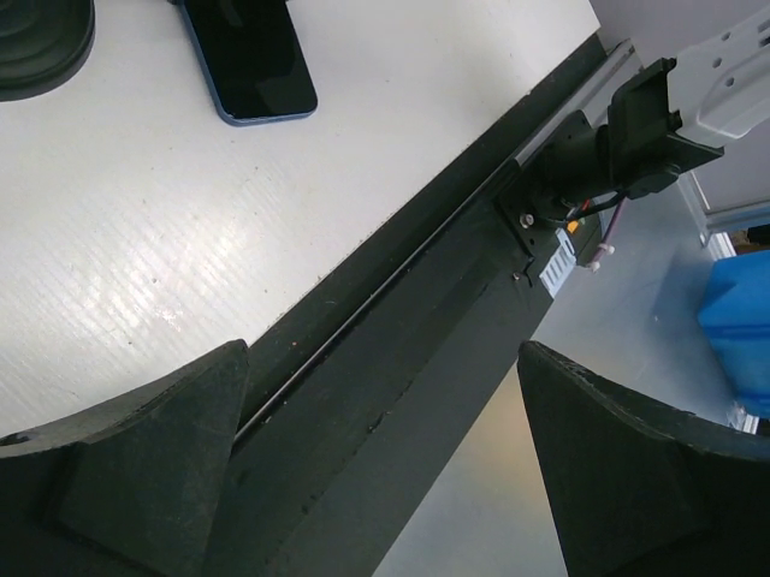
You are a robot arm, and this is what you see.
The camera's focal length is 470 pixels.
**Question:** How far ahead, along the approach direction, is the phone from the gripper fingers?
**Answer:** 235 millimetres

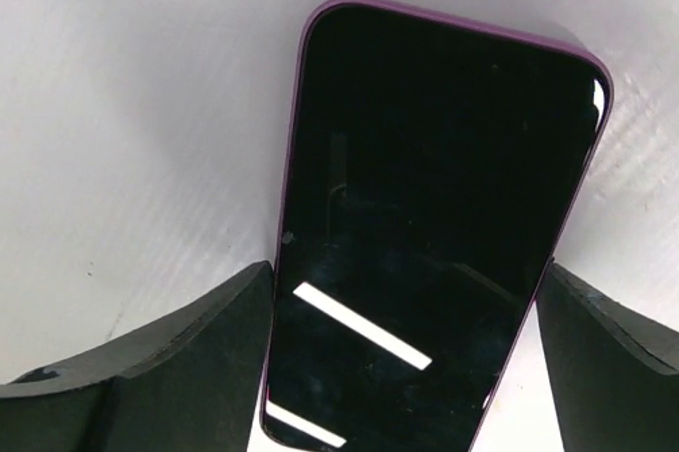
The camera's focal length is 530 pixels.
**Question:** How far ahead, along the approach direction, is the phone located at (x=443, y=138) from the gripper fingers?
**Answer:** 10 millimetres

